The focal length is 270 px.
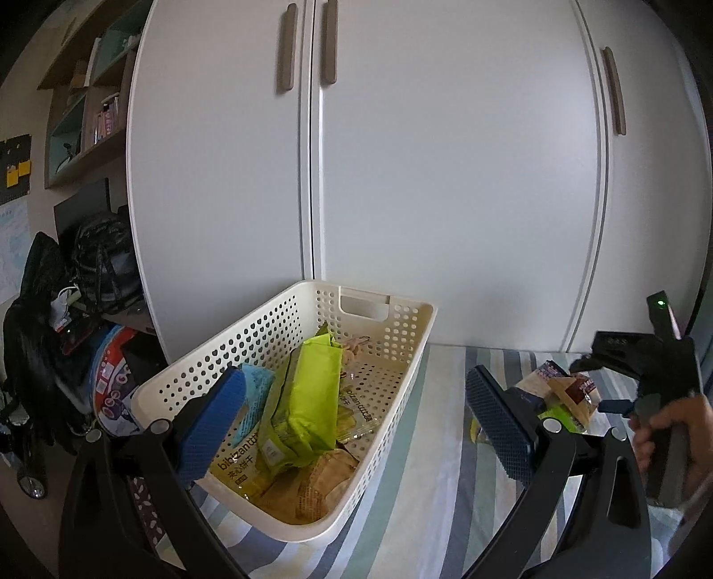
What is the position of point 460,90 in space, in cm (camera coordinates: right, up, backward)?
(13.6, 25.6, -25.7)

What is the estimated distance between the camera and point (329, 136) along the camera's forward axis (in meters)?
0.319

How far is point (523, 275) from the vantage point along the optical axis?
33.3 centimetres

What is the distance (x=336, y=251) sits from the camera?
382 millimetres

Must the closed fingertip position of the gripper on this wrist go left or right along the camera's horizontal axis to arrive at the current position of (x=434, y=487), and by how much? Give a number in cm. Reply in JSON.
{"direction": "right", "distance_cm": 7.5}

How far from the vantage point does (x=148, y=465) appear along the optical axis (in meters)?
0.044

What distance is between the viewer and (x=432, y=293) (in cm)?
37.7

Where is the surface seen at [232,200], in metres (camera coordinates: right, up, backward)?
(-0.187, 0.143, -0.382)

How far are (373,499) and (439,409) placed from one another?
5.31 inches

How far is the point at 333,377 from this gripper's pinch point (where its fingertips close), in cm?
10.2

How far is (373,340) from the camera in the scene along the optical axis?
36.1cm

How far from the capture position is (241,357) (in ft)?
0.911

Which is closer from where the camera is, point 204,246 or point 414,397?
point 414,397

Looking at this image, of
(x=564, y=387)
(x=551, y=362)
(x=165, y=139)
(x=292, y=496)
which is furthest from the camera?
(x=165, y=139)

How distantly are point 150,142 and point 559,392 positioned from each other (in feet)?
2.517

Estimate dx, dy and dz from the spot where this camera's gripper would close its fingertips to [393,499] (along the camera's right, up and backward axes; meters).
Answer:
(0.036, -0.148, -0.059)

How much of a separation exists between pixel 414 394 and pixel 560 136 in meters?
0.397

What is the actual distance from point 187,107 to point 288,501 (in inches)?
21.90

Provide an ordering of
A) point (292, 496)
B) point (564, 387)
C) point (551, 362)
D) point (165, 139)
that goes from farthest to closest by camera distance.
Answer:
point (165, 139) > point (551, 362) > point (564, 387) > point (292, 496)

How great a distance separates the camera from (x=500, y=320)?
0.368 m

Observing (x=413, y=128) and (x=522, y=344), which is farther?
(x=522, y=344)

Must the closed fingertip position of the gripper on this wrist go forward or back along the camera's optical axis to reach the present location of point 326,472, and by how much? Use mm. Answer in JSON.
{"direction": "forward", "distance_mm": 55}

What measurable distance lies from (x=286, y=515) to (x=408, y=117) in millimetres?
431

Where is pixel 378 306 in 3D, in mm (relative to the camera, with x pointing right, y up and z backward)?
(33, -19, -360)

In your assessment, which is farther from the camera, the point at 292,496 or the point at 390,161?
the point at 390,161

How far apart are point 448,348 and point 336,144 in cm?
33.3

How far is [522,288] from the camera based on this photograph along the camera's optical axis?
34.1 centimetres
